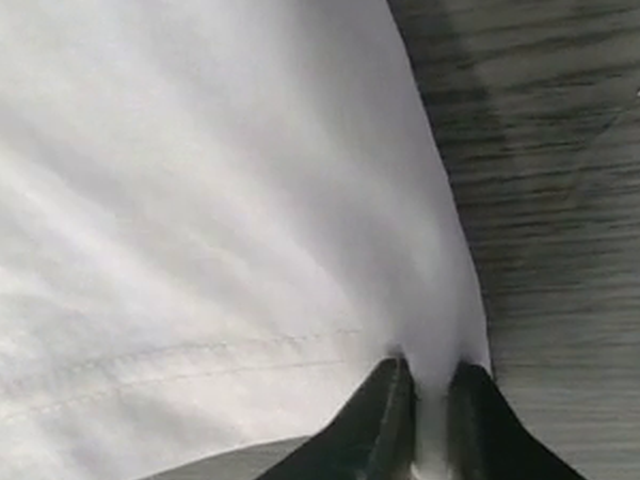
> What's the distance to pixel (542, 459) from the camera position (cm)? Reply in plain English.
In this image, the depth of pixel (542, 459) is roughly 9.2 cm.
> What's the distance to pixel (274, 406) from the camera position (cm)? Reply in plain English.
In this image, the depth of pixel (274, 406) is roughly 16.5 cm.
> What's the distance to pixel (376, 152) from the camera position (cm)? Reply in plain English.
In this image, the depth of pixel (376, 152) is roughly 13.0 cm.
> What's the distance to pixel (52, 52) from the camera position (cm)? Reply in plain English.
In this image, the depth of pixel (52, 52) is roughly 14.3 cm.
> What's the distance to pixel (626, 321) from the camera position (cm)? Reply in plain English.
In this image, the depth of pixel (626, 321) is roughly 13.6 cm.
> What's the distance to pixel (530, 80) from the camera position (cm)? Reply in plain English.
In this image, the depth of pixel (530, 80) is roughly 12.0 cm.
